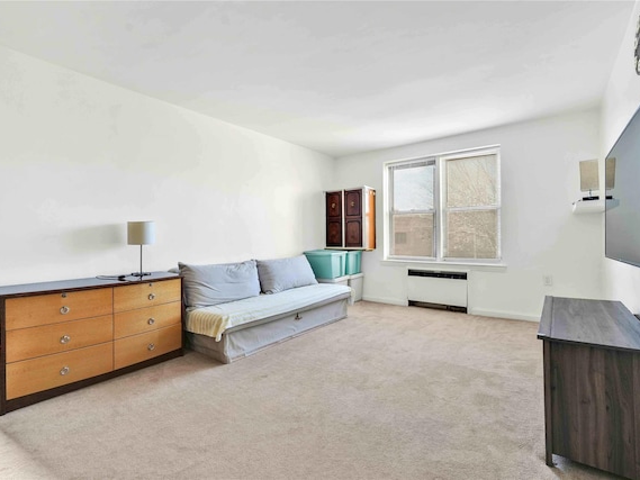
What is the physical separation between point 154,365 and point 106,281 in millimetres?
852

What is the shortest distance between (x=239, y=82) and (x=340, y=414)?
2.88m

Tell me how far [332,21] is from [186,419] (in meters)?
2.75

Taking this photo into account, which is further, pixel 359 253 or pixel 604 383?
pixel 359 253

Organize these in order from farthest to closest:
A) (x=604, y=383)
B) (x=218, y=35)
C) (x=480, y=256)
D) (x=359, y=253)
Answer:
1. (x=359, y=253)
2. (x=480, y=256)
3. (x=218, y=35)
4. (x=604, y=383)

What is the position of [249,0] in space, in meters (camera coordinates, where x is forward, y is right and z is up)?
(2.01, -0.42, 1.44)

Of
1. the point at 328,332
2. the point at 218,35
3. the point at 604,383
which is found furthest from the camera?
the point at 328,332

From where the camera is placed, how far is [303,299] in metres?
3.79

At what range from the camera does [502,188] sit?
4386 mm

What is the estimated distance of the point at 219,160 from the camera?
414 cm

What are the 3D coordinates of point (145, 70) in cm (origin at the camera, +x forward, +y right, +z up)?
(287, -148, 145)

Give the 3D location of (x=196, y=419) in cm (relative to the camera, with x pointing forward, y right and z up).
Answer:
(210, -77, -113)

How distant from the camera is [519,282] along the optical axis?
168 inches

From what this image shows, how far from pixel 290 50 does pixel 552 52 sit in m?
2.06

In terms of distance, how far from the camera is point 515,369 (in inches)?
108

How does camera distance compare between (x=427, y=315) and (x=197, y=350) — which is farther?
(x=427, y=315)

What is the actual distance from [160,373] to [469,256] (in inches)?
162

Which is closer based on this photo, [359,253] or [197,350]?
[197,350]

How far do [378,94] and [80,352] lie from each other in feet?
11.2

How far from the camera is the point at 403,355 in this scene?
311 centimetres

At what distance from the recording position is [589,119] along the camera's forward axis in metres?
3.78

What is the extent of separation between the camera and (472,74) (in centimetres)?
290

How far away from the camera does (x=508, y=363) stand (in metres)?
2.86
